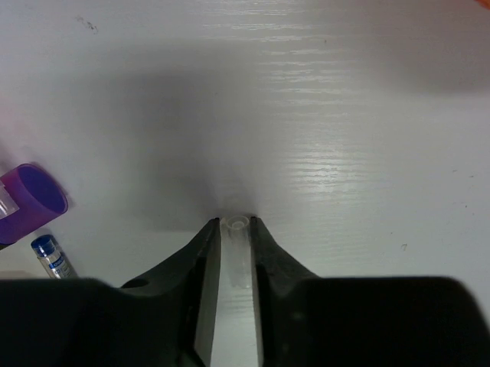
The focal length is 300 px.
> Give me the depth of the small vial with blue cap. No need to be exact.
15 centimeters.
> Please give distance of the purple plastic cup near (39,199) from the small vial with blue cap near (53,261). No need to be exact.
4 centimeters.
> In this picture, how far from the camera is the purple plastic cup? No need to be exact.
13 centimeters.
